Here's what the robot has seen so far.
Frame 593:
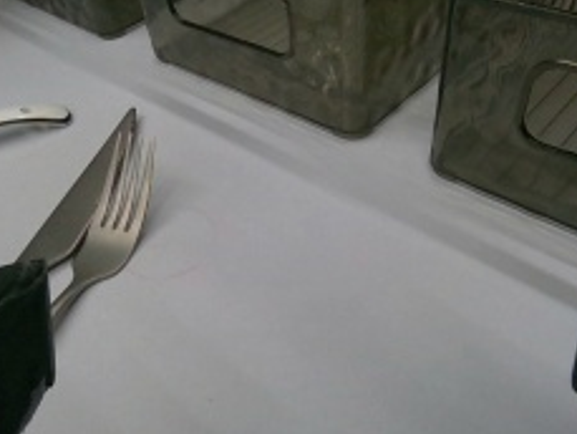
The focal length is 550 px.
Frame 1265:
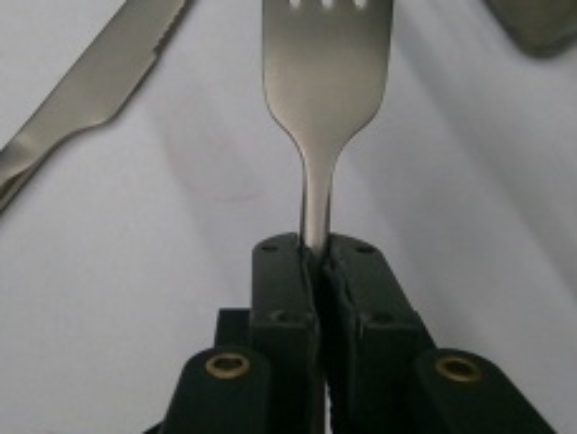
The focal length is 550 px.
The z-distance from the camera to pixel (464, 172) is 0.16m.
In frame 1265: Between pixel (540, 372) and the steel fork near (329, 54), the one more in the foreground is the steel fork near (329, 54).
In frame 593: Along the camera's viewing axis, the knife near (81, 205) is 0.23m out.
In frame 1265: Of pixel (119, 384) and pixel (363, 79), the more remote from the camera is pixel (119, 384).
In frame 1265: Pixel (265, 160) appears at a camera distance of 0.16m.
